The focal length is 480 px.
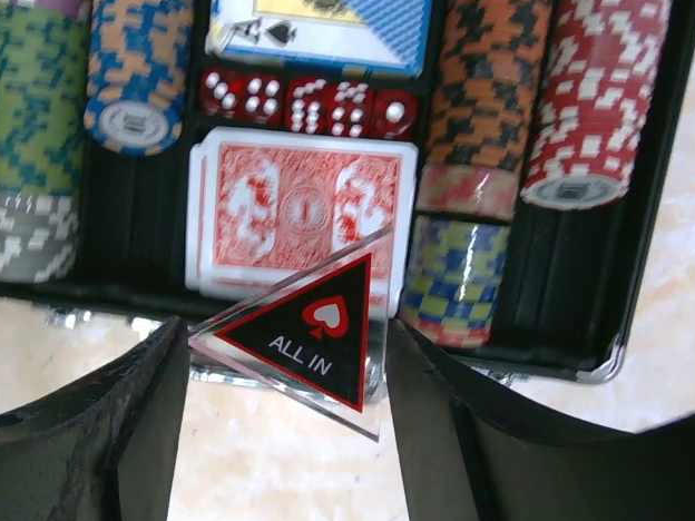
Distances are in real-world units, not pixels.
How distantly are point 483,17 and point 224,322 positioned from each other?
14.7 cm

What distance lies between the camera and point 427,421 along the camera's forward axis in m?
0.10

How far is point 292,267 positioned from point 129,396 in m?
0.13

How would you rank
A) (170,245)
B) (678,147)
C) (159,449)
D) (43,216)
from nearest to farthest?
(159,449)
(43,216)
(170,245)
(678,147)

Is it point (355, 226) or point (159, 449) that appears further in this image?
point (355, 226)

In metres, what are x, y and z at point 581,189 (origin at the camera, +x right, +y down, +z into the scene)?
(0.096, -0.029, 0.207)

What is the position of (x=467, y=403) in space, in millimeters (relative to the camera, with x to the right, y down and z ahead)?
(20, 24, 84)

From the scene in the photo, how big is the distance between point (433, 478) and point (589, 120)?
6.10 inches

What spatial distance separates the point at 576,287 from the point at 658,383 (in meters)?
0.08

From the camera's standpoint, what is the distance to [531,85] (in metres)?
0.19

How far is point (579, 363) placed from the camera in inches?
8.38

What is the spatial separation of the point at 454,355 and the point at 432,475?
11.7cm

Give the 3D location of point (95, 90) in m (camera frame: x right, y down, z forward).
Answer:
(-0.103, -0.069, 0.188)

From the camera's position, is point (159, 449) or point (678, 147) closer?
point (159, 449)

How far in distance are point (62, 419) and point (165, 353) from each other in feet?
0.13

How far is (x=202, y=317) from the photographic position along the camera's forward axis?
20.3 centimetres

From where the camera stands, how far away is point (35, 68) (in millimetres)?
179

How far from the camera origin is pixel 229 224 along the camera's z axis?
0.675ft

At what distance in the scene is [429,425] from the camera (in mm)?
97

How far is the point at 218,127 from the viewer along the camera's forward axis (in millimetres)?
204

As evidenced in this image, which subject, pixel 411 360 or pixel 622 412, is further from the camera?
pixel 622 412

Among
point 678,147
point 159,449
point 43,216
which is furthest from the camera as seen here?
point 678,147

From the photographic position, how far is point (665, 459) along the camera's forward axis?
4.2cm
